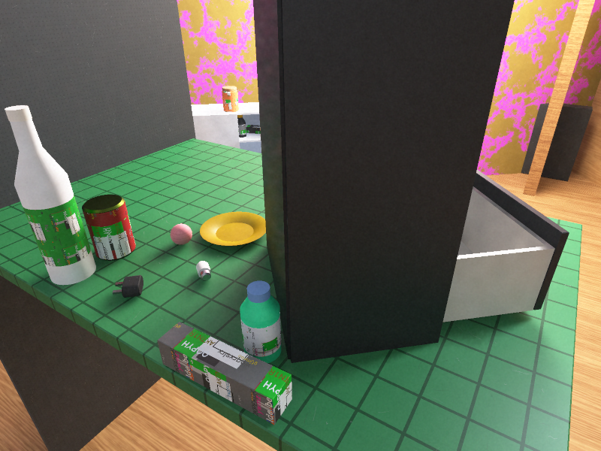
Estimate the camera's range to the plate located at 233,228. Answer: The estimated depth of the plate located at 233,228 from the camera is 88.0 cm.
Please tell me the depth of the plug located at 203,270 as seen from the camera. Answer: The plug located at 203,270 appears at a camera distance of 71.9 cm.
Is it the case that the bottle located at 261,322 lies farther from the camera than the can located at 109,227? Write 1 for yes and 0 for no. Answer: 0
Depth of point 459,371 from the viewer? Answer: In camera coordinates, point 459,371 has a depth of 55.0 cm.
